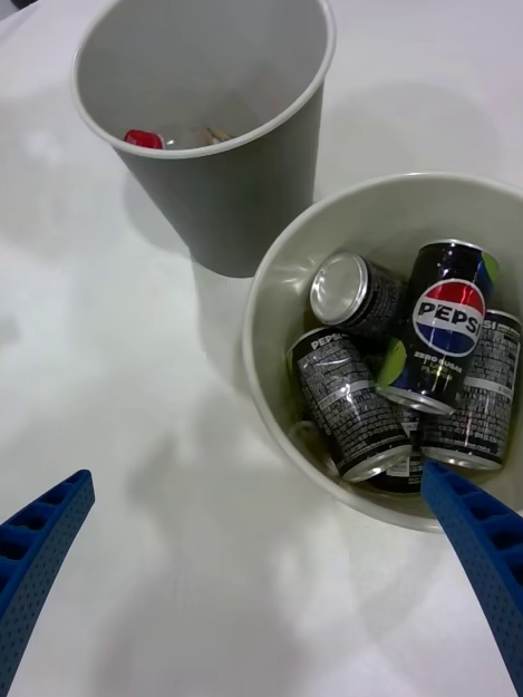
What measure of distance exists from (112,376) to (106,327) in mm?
63

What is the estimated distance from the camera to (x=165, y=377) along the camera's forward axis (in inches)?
19.26

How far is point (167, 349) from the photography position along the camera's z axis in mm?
500

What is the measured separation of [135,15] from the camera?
0.381m

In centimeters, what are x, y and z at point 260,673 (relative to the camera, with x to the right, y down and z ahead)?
(-0.1, 29.1, 38.4)

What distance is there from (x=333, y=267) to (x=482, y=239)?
9.9 cm

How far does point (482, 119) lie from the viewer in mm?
552

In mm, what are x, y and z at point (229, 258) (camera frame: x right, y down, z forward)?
(-35, -97, 475)

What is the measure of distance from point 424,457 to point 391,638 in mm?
198

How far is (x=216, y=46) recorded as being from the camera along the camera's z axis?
0.428 m

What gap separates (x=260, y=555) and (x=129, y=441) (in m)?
0.180

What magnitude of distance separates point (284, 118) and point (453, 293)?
16.3cm

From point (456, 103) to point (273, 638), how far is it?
2.138ft

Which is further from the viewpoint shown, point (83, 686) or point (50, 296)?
point (50, 296)

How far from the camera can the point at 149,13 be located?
1.272 ft

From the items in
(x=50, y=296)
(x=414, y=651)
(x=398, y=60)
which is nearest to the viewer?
(x=414, y=651)

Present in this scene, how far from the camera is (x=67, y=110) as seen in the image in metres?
0.648

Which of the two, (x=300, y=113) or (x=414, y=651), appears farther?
(x=414, y=651)

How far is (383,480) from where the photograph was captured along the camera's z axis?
305 mm

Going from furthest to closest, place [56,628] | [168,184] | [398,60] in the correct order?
[398,60] > [56,628] > [168,184]

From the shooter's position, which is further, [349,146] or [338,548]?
[349,146]

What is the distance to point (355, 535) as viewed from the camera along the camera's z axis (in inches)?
16.28

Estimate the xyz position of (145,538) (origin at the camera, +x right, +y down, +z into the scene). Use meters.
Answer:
(-0.117, 0.191, 0.434)
